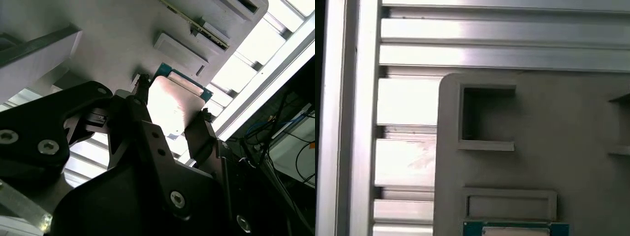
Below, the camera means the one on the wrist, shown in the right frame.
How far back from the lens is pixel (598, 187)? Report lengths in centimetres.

About 22.5 cm

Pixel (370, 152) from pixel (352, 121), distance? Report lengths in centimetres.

About 2.4 cm

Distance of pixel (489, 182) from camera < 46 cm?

Yes

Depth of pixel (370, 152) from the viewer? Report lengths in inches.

About 9.5 in

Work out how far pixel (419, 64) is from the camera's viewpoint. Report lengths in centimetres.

About 24.4 cm

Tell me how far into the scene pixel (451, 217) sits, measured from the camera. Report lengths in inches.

About 9.0 in

